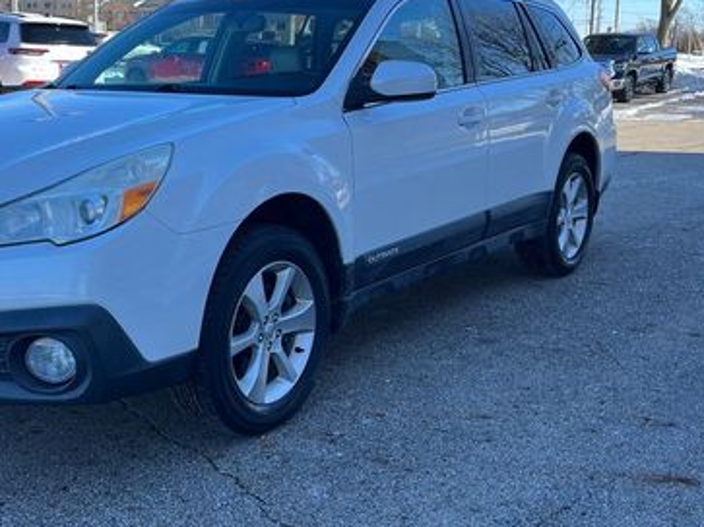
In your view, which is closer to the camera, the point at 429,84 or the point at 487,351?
the point at 429,84

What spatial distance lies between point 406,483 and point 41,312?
1.38 m

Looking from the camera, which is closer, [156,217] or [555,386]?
[156,217]

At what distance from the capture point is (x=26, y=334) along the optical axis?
2.89 metres

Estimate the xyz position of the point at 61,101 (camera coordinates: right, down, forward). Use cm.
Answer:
(-123, -68, 392)

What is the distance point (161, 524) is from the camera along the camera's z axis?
9.99 ft

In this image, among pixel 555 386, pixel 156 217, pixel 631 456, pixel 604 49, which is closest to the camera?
pixel 156 217

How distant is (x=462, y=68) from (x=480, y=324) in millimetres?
1360

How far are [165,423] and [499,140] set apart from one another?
2396mm

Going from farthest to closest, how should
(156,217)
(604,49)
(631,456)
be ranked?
(604,49)
(631,456)
(156,217)

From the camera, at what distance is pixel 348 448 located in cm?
365

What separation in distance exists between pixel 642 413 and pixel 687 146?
1179cm

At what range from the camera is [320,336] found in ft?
12.7

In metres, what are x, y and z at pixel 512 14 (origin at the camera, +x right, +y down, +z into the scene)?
(0.93, -1.45, 5.61)

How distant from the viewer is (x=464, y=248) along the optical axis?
4947mm

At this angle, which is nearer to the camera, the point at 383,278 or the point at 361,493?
the point at 361,493

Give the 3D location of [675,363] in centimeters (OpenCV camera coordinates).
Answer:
(151, 46, 475)

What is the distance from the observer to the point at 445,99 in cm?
465

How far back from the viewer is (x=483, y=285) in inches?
238

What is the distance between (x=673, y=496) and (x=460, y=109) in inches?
82.9

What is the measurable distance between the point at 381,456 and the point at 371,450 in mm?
58

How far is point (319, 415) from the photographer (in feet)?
12.9

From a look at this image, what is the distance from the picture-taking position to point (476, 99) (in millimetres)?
4900
